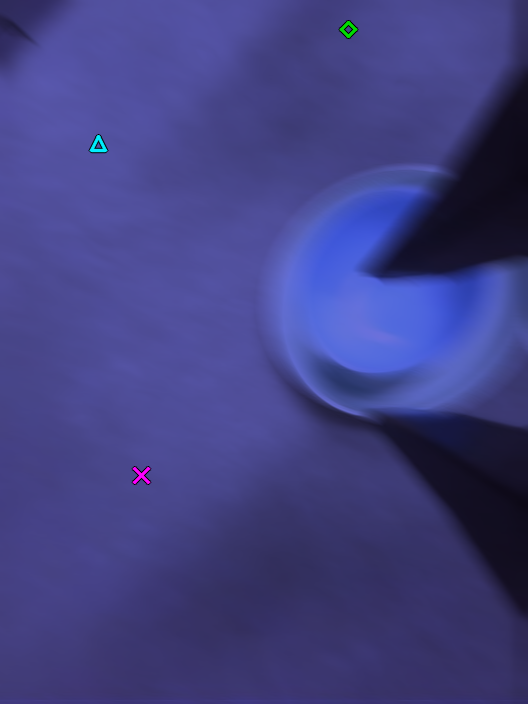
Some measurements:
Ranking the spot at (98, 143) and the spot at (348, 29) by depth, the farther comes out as the spot at (98, 143).
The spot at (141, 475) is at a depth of 47.5 centimeters.
